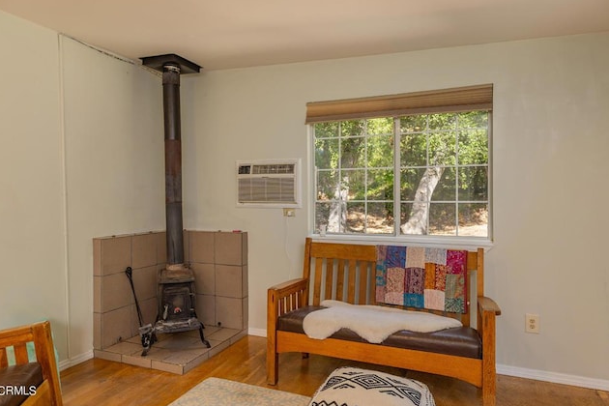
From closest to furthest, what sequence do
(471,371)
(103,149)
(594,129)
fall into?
(471,371) → (594,129) → (103,149)

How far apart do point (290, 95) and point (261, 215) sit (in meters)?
1.02

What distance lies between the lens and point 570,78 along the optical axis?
271 centimetres

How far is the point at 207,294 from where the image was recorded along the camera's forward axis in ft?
12.0

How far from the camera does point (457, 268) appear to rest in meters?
2.74

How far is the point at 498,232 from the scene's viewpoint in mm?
2868

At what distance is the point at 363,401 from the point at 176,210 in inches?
84.0

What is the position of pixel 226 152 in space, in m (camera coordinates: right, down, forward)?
(-0.68, -0.44, 3.64)

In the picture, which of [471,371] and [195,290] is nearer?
[471,371]

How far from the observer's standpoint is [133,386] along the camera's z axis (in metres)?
2.62

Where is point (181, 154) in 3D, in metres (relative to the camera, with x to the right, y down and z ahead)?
(-1.03, -0.41, 3.50)

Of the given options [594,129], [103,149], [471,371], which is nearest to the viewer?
[471,371]

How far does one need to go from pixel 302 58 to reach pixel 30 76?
186cm

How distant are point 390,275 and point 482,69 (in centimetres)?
157

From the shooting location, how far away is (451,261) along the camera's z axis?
2758 mm

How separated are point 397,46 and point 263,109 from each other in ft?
3.90

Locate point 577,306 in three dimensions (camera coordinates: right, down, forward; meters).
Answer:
(1.77, 0.67, 2.71)

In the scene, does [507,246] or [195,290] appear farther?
[195,290]

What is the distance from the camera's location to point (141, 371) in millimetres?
2837

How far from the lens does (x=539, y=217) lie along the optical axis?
2785mm

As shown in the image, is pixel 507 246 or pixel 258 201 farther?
pixel 258 201

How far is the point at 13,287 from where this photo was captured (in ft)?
8.34

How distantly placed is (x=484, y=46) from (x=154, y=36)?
2261 mm
